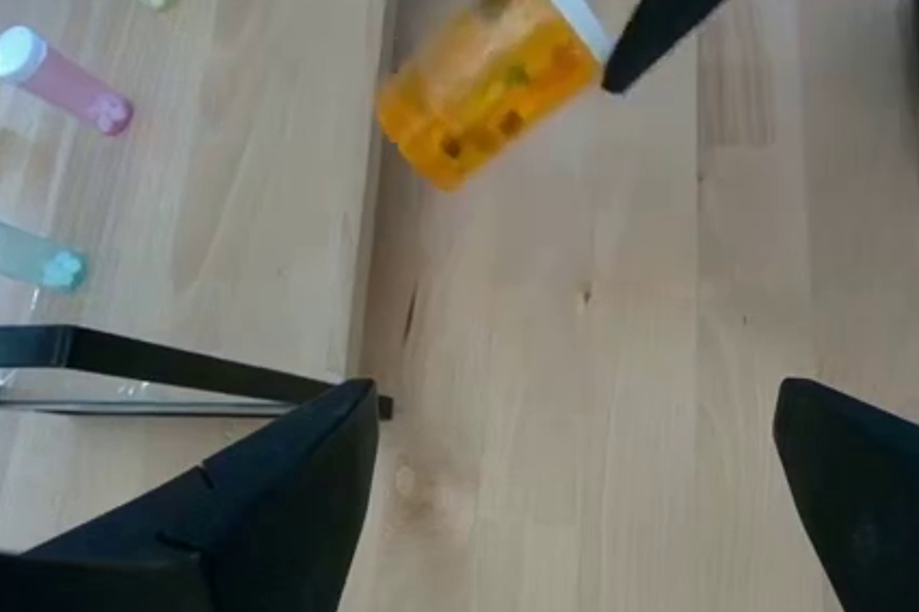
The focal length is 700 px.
Looking from the camera, should the label 'the orange bottle @ [513, 59] is on the right of the small bottle @ [29, 63]' be rejected?
no
A robot ignoring depth compares the image sizes of the small bottle @ [29, 63] and the orange bottle @ [513, 59]. Would it overestimate or underestimate the true size of the small bottle @ [29, 63] relative to the orange bottle @ [513, 59]?
underestimate
With the camera turned upside down around its lens axis, which side of the orange bottle @ [513, 59] would the small bottle @ [29, 63] be on, right or left?
right
Would a student be correct in claiming the camera is closer to the small bottle @ [29, 63] than to the orange bottle @ [513, 59]?
no
